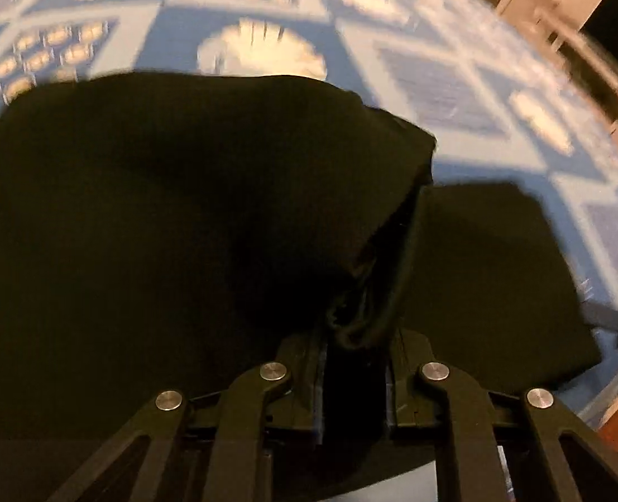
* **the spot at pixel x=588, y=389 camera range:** 19.2 cm
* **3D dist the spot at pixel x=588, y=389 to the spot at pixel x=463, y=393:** 24.2 cm
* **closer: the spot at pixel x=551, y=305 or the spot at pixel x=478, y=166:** the spot at pixel x=551, y=305
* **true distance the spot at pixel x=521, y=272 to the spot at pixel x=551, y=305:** 3.3 cm
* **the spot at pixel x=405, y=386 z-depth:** 7.3 cm
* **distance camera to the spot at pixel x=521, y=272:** 18.1 cm
